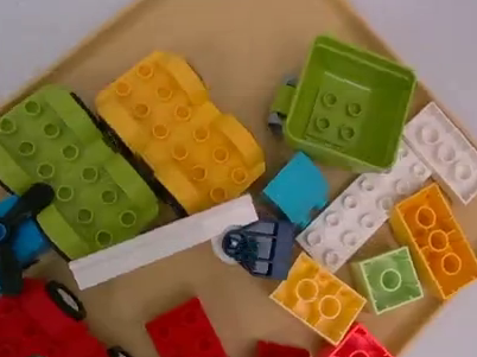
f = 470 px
If the arm must stay on the far side of the orange block at column 423, row 221 from the red block at column 185, row 339, which side of the orange block at column 423, row 221 should it be on, right or left? right
With image rows numbered from the top starting at zero, is the row number of the white block at column 182, row 234 smaller than that of the red block at column 185, row 339? yes
Which is safer from a crop that removes the bottom part of the photo, the red block at column 185, row 339 or the white block at column 182, row 234? the white block
If someone said the orange block at column 423, row 221 is to the right of the white block at column 182, row 234 in this photo, would they be wrong? no
